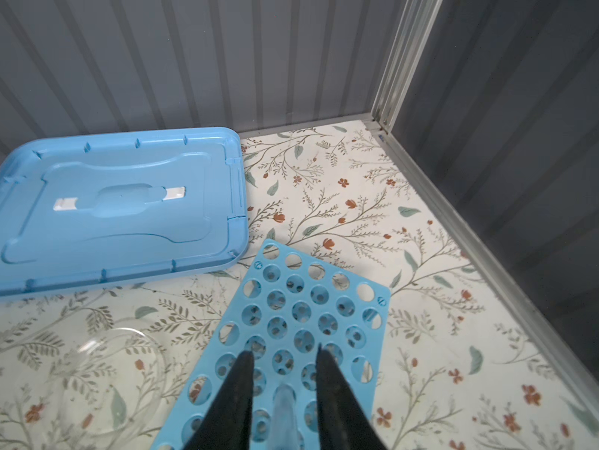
**Question:** what depth is pixel (204, 19) at
(in centimeters)
**Answer:** Pixel (204, 19) sits about 32.4 centimetres away.

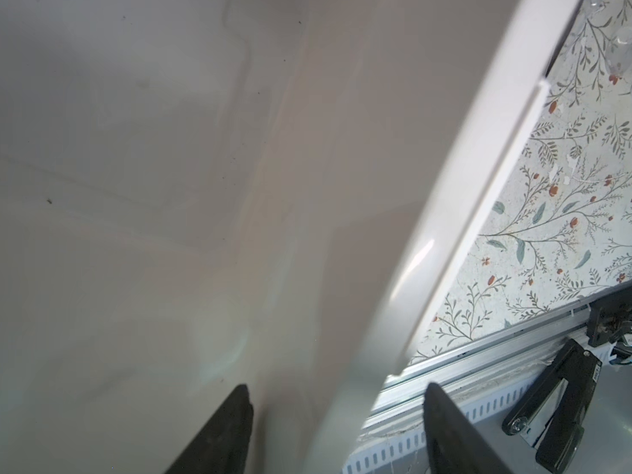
**Question:** what depth is pixel (583, 274) at
(in centimeters)
**Answer:** Pixel (583, 274) sits about 33.8 centimetres away.

